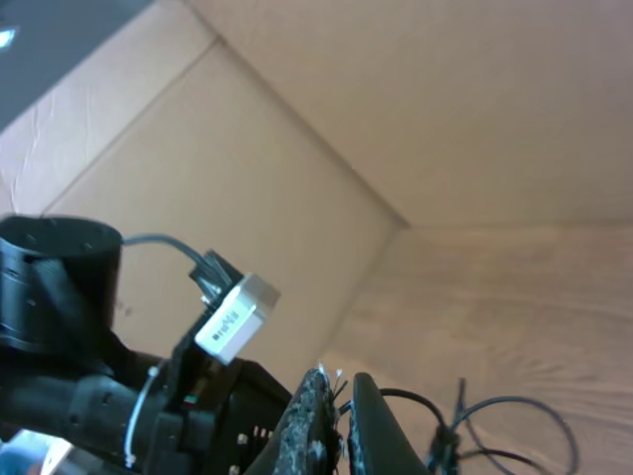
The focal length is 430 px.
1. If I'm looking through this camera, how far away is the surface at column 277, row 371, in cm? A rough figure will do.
103 centimetres
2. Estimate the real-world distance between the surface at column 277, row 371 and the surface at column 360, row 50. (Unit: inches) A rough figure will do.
29 inches
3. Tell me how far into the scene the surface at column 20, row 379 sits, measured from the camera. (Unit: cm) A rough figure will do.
25 centimetres
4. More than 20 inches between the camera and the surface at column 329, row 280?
yes
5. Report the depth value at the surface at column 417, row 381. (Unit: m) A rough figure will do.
0.76 metres
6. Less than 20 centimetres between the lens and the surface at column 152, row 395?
no
